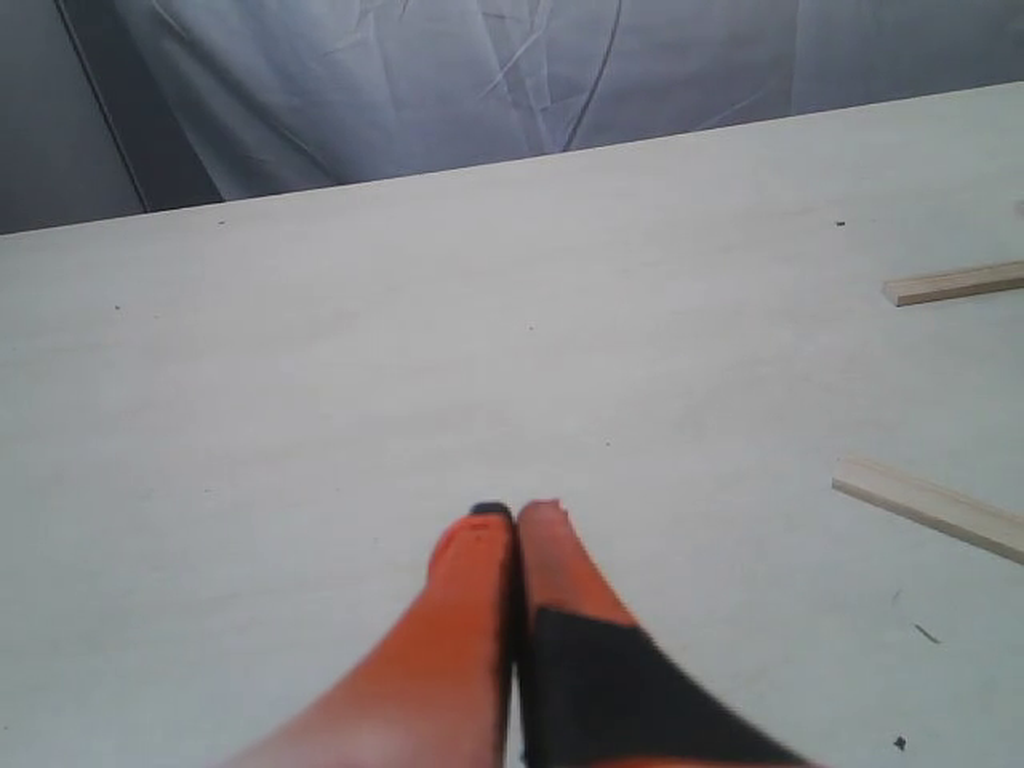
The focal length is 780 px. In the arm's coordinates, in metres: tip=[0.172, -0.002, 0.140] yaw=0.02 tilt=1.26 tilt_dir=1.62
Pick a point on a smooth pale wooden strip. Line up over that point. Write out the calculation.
Smooth pale wooden strip: at (972, 520)
Where the gripper would land: below the picture
Gap right in the picture: about 0.168 m
Gap up in the picture: about 0.132 m
Picture right, in the arm's axes = (cos(yaw), sin(yaw)) = (cos(0.02), sin(0.02)) = (1.000, 0.020)
Picture up, in the arm's axes = (-sin(yaw), cos(yaw)) = (-0.020, 1.000)
Move = gap right * picture right + gap up * picture up = 0.168 * (1.000, 0.020) + 0.132 * (-0.020, 1.000) = (0.165, 0.135) m
Goal = tip + move = (0.172, -0.002) + (0.165, 0.135) = (0.337, 0.133) m
Length of the move = sqrt(0.165^2 + 0.135^2) = 0.213 m
Lined up before moving (within 0.02 m)? 0.213 >= 0.02, so no
